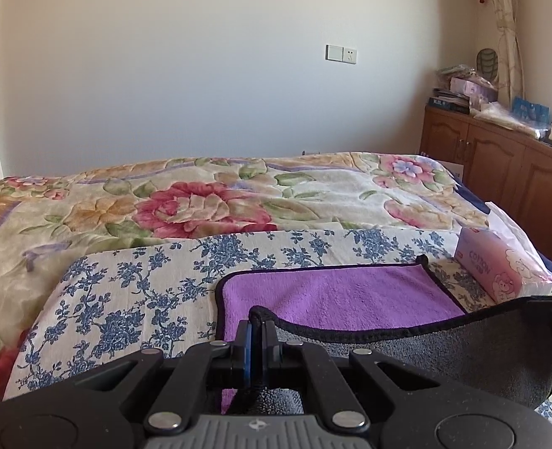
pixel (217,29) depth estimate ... 4 ft
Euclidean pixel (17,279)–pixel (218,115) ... 4 ft
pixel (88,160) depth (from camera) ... 5 ft
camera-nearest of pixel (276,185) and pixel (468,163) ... pixel (276,185)
